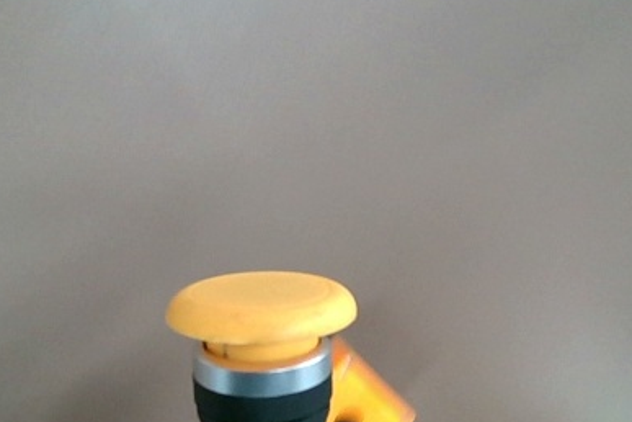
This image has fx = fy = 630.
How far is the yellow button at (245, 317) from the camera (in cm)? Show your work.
Physical size ≈ 4.0 cm
Edges: (167, 317), (355, 317)
Size in the image = 355 − 167 = 188 px
Depth = focal length × physical size / size in the image = 630 × 4.0 / 188 = 13.4 cm
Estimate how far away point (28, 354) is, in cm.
42.6
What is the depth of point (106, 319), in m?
0.435
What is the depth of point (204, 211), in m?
0.433
